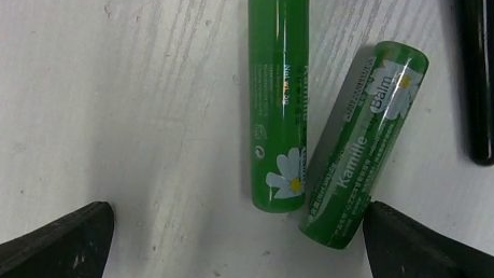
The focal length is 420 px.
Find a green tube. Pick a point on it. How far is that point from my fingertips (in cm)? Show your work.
Where the fingertips would meet: at (235, 212), depth: about 14.9 cm
Green tube: at (392, 77), depth: about 12.7 cm
Forward = object depth - fingertip depth = 12.7 - 14.9 = -2.2 cm
Right of the fingertips: about 4.8 cm
Down from the fingertips: about -4.3 cm
Total distance = sqrt(forward^2 + right^2 + down^2) = sqrt((-2.2)^2 + 4.8^2 + (-4.3)^2) = 6.8 cm
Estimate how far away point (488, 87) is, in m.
0.14
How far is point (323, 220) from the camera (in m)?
0.14
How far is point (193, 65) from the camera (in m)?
0.14
